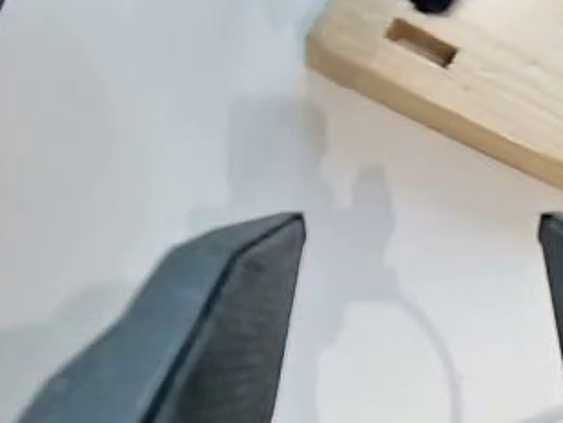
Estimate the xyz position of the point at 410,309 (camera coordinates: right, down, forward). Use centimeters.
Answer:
(5.9, 4.5, 25.0)

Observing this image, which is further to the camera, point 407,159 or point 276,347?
point 407,159

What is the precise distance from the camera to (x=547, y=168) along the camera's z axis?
0.243 metres

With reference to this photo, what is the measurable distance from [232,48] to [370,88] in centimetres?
7.2

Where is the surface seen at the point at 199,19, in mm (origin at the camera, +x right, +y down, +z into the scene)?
(-39, -95, 289)

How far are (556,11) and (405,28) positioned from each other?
75 mm

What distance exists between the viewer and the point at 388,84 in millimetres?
257

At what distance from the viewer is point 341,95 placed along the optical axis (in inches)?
10.81

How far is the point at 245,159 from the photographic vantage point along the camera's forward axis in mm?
274

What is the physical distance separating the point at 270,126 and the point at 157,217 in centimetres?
6.7

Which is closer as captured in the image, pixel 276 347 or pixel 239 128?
pixel 276 347

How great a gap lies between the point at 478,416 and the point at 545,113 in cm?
14.3

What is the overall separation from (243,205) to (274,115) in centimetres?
4.6

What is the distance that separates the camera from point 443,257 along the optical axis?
0.253 m

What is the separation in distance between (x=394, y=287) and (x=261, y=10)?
0.503 ft

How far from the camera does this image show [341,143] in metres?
0.270

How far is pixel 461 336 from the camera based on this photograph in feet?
0.802

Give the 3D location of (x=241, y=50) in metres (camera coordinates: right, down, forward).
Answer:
(-0.019, -0.080, 0.284)

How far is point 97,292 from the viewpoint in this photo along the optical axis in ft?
0.880

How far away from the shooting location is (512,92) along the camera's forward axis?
0.800ft

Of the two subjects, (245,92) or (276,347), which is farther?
(245,92)
